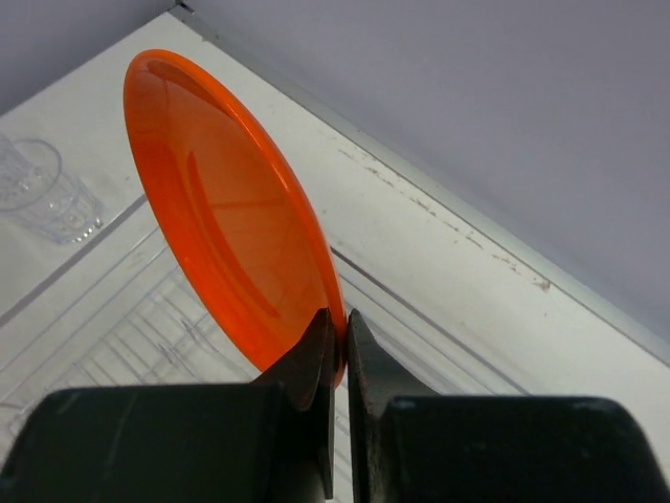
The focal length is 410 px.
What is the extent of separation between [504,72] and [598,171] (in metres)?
0.111

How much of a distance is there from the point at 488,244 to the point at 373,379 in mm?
409

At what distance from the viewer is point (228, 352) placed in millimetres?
412

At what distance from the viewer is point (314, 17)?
435 mm

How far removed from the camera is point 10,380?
400 millimetres

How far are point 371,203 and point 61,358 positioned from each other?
36.3cm

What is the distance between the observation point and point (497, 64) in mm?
325

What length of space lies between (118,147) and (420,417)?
582mm

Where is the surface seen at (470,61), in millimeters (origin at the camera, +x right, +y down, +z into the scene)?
(106, -164, 341)

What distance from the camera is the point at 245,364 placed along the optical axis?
0.407m

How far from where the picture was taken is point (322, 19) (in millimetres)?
428

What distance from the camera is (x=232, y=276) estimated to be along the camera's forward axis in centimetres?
22.1

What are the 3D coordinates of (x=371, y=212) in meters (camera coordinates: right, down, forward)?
(0.032, -0.053, 0.477)

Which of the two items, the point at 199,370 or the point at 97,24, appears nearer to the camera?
the point at 199,370

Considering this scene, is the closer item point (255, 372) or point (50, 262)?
point (255, 372)

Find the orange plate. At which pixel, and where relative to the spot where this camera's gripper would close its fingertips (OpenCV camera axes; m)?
(225, 220), offset (-0.056, -0.036, 0.052)

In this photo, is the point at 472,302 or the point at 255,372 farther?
the point at 472,302

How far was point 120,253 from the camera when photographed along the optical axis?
17.96 inches
